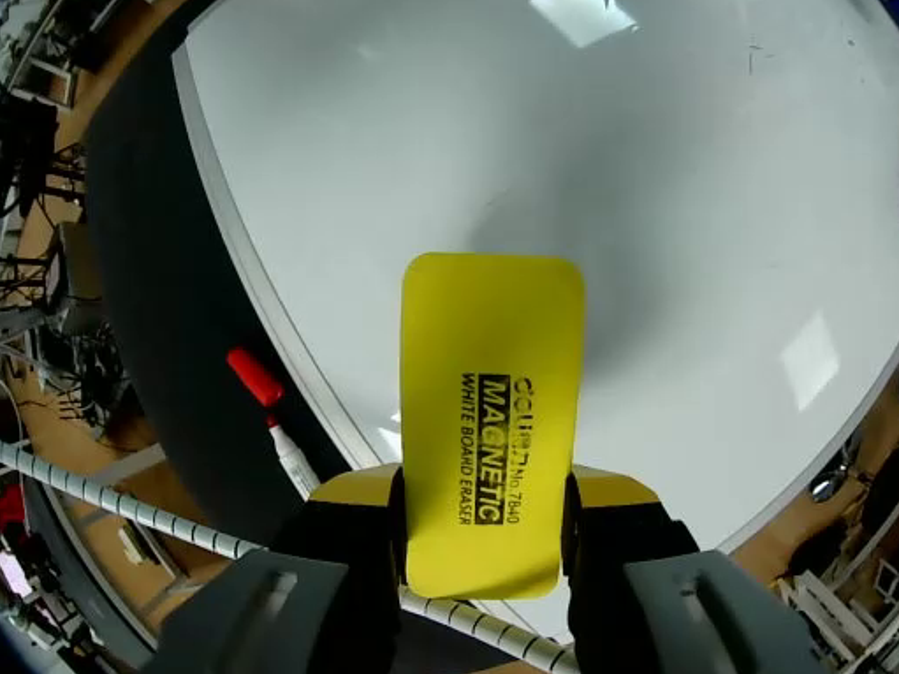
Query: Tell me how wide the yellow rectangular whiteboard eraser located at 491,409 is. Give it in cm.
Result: ~4.4 cm
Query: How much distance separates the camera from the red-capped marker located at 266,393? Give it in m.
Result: ~0.178 m
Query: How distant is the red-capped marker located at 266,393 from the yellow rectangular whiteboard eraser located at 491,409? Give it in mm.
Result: ~155 mm
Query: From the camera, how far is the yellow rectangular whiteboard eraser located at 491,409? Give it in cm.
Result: ~8.7 cm
